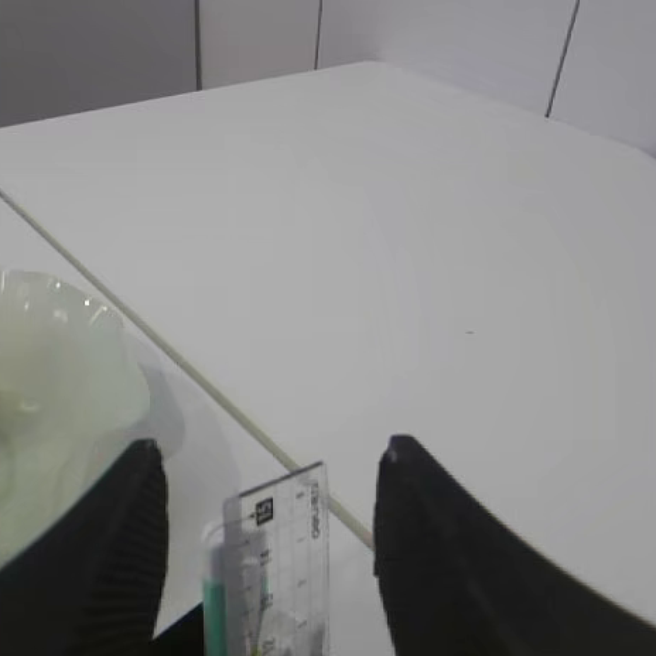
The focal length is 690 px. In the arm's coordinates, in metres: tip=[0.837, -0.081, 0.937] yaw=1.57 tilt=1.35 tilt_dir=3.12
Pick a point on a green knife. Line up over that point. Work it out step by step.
Green knife: pixel (219, 610)
Spot straight below the gripper: (248, 611)
Error right in the picture ≈ -0.006 m
Error up in the picture ≈ 0.002 m
Picture right, in the arm's axes = (cos(yaw), sin(yaw)) = (cos(1.57), sin(1.57)) = (0.001, 1.000)
Picture up, in the arm's axes = (-sin(yaw), cos(yaw)) = (-1.000, 0.001)
Move = error right * picture right + error up * picture up = -0.006 * (0.001, 1.000) + 0.002 * (-1.000, 0.001) = (-0.002, -0.006) m
Target = tip + move = (0.837, -0.081) + (-0.002, -0.006) = (0.835, -0.087) m
Length of the move = sqrt((-0.002)^2 + (-0.006)^2) = 0.006 m
Already lined up (within 0.02 m)? 0.006 < 0.02, so yes
